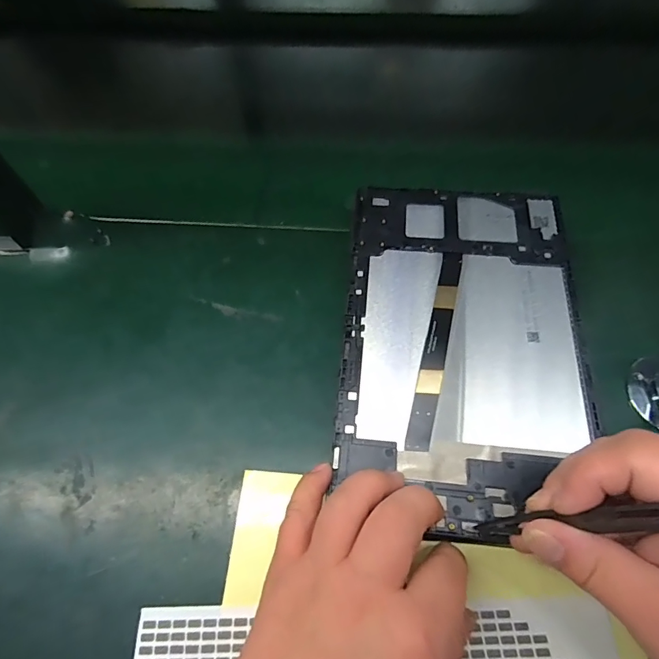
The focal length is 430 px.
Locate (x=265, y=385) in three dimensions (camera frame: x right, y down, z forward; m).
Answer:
(-0.043, 0.037, 0.288)

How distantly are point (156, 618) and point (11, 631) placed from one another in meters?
0.073

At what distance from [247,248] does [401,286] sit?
0.420ft

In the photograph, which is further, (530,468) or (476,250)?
(476,250)

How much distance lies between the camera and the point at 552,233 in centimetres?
30.7

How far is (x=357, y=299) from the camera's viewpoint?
0.290 metres

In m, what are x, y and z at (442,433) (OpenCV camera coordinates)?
(0.065, 0.060, 0.247)

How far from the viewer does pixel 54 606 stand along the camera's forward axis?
0.747 ft

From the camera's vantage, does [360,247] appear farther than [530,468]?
Yes

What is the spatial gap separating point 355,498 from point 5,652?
19.9cm

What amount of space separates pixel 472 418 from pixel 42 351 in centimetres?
29.3

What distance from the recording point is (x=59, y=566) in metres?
0.239

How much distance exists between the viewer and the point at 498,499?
0.751 ft

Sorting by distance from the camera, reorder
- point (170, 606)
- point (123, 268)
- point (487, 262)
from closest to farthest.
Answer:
point (170, 606) → point (487, 262) → point (123, 268)

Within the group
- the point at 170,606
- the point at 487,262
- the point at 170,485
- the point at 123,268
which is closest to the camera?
the point at 170,606

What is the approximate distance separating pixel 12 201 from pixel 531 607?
44.0 cm

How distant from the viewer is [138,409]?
11.24 inches

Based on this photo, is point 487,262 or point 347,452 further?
point 487,262

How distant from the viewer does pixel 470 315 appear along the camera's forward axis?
28.1cm

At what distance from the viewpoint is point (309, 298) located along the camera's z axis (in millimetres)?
320

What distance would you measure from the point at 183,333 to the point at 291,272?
0.301 ft

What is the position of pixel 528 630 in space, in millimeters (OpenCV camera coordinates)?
(103, 156, 223)

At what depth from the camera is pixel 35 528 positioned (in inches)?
9.92
